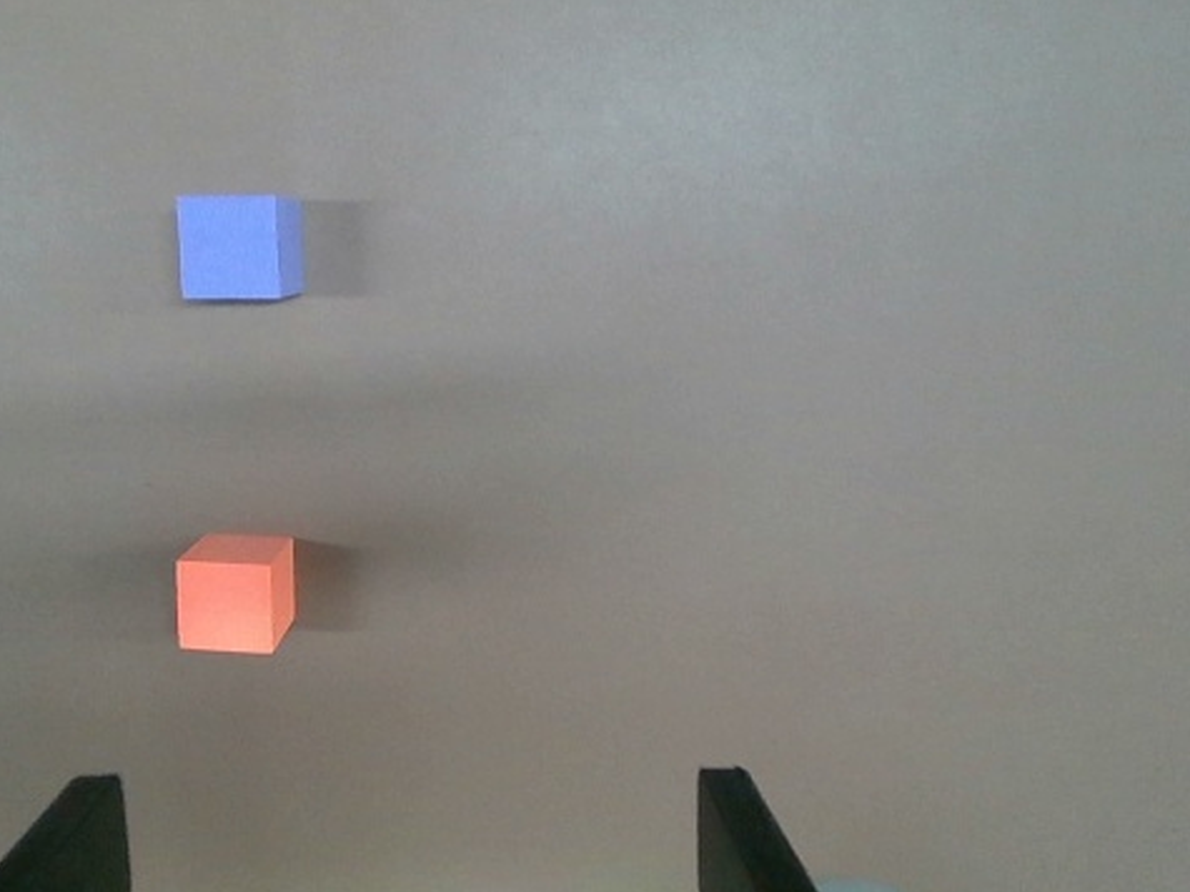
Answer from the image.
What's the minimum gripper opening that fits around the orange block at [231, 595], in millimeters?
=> I'd put it at 79 millimeters.
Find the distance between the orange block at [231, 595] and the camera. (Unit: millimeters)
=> Depth: 622 millimeters.
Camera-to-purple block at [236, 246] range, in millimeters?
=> Close to 574 millimeters.
